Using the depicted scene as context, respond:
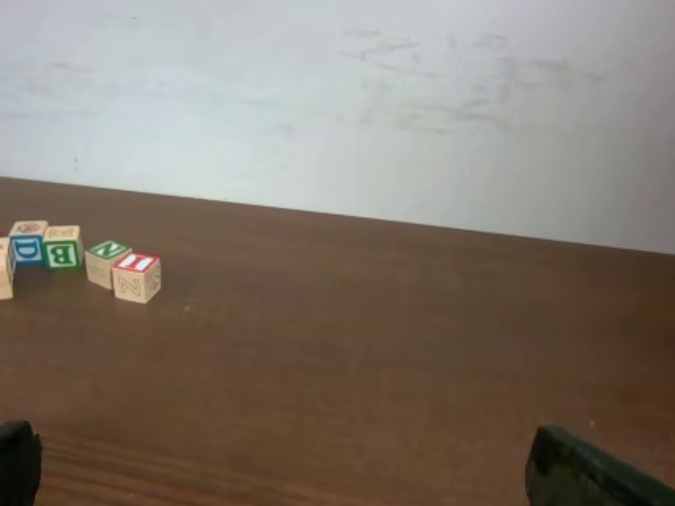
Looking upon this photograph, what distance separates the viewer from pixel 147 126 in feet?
1.946

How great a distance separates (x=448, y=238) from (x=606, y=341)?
204mm

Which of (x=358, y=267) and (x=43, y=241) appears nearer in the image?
(x=43, y=241)

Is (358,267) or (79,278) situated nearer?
(79,278)

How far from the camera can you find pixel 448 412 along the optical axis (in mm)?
356

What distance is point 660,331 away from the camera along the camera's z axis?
1.589 ft

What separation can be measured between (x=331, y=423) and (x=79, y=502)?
155 mm

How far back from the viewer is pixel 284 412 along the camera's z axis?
0.334 meters

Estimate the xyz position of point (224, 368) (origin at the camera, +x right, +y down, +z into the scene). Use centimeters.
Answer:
(-8.2, 8.3, 36.4)

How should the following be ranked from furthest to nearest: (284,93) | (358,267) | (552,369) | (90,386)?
1. (284,93)
2. (358,267)
3. (552,369)
4. (90,386)

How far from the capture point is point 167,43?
0.550m

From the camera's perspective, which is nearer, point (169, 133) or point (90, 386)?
point (90, 386)

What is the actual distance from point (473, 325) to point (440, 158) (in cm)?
22.3

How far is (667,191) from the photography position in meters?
0.605

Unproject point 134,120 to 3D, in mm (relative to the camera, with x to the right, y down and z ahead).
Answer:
(-242, -159, 590)

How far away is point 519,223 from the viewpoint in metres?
0.633

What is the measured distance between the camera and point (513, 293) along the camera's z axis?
1.686ft

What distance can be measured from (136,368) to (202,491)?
0.379 ft

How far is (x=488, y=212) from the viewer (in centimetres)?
62.8

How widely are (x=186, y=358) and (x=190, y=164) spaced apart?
1.042 feet

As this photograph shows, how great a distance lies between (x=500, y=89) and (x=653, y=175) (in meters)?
0.197

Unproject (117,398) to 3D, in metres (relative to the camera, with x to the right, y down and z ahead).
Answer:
(-0.146, 0.096, 0.324)

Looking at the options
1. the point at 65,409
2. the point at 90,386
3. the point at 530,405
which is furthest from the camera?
the point at 530,405
